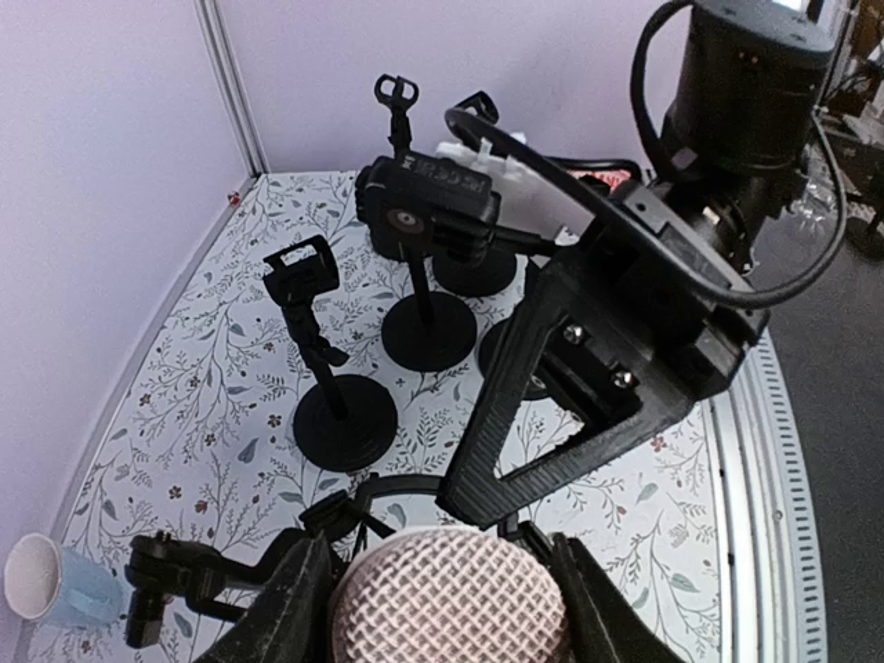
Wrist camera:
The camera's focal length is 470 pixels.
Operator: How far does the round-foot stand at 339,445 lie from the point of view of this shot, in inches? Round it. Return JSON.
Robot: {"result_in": 18}
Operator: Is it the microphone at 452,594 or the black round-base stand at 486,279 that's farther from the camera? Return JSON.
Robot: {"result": "black round-base stand"}
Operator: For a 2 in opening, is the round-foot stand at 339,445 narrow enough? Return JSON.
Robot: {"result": false}
